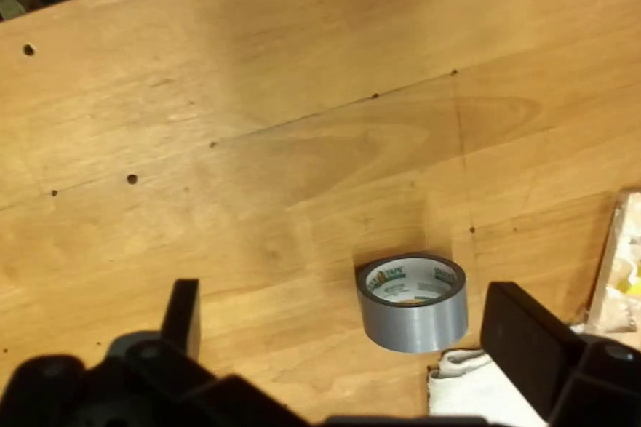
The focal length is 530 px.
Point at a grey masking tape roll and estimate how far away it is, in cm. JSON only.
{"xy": [410, 283], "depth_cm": 49.2}
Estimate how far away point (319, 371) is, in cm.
57.1
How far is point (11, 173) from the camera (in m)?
0.46
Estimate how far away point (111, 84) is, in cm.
43.8
